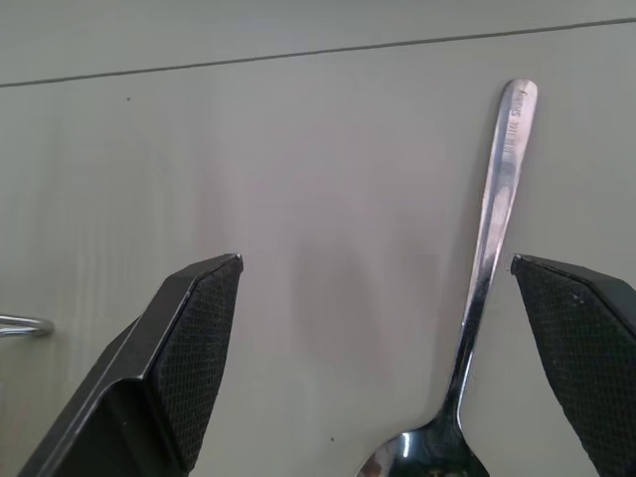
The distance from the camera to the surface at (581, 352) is 7.2 centimetres.
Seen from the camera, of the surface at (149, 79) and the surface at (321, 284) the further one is the surface at (149, 79).
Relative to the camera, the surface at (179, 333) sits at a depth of 6.5 centimetres.
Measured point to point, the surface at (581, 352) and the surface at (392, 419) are 6.7 centimetres apart.
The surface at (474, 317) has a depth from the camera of 13.2 centimetres.
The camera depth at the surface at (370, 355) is 13.1 centimetres.
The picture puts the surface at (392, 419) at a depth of 12.2 centimetres.
